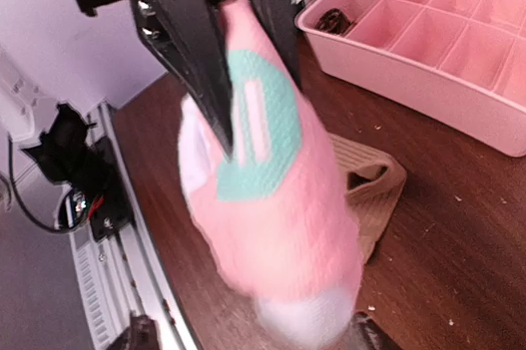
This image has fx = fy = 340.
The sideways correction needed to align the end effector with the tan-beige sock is 0.103m to the right.
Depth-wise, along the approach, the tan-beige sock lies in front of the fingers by 0.169m.
